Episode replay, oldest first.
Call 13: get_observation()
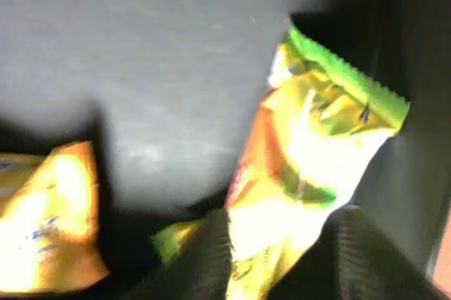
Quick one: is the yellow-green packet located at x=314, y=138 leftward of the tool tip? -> No.
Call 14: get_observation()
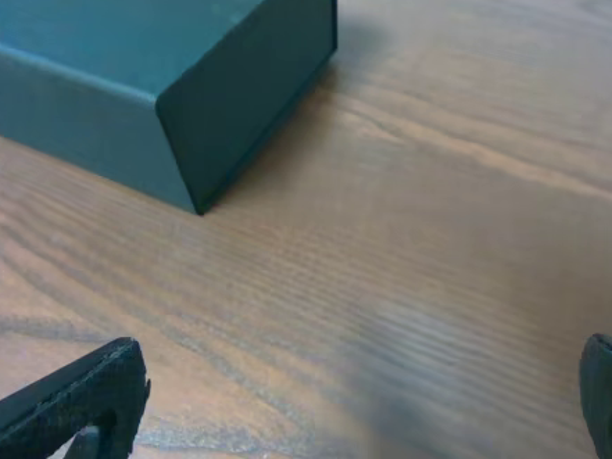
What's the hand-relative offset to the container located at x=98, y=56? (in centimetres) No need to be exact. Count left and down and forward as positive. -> (+12, -5, +14)
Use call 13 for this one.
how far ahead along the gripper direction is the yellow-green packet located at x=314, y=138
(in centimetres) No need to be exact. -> 4
